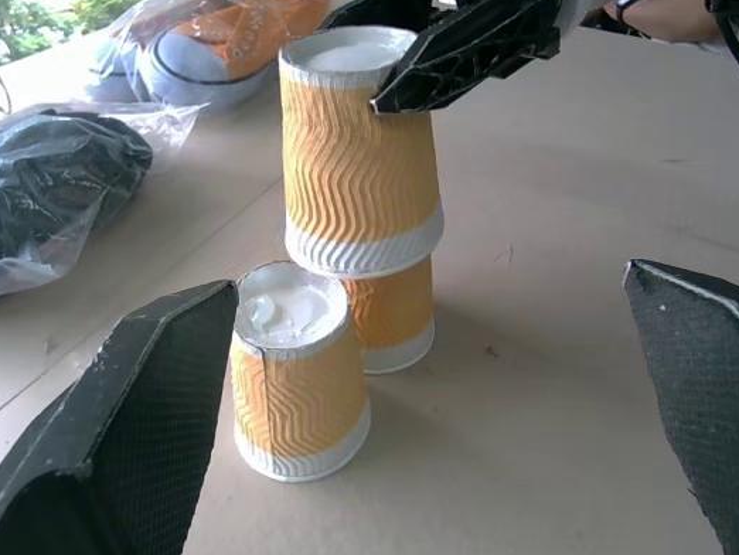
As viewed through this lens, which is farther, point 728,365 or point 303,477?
point 303,477

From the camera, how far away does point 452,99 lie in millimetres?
215

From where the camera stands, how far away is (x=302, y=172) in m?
0.226

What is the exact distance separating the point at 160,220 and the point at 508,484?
0.295 meters

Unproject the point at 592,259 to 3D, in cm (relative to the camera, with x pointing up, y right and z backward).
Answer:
(1.2, 14.9, -36.9)

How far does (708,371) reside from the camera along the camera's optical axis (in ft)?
0.247

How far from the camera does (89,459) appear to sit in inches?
2.29

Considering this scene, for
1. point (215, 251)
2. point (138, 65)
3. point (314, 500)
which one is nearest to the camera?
point (314, 500)

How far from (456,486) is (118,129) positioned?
1.113 ft

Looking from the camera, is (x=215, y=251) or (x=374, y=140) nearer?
(x=374, y=140)

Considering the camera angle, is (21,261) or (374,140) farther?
(21,261)

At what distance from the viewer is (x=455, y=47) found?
200 millimetres

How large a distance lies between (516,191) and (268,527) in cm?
29.8

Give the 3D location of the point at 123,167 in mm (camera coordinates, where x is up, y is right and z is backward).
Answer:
(76, -170, -387)

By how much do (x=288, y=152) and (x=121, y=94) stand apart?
1.130ft

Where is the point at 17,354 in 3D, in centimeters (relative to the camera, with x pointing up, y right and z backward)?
(-4.3, -19.4, -31.1)

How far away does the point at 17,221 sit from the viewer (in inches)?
12.47

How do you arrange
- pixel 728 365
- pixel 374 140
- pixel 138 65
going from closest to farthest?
pixel 728 365, pixel 374 140, pixel 138 65

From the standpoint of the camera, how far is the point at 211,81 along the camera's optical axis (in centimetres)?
47.8

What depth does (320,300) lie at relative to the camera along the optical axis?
0.230m

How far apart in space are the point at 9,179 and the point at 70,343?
0.103 m

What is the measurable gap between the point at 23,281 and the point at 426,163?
0.232 m

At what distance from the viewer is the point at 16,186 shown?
0.324 meters
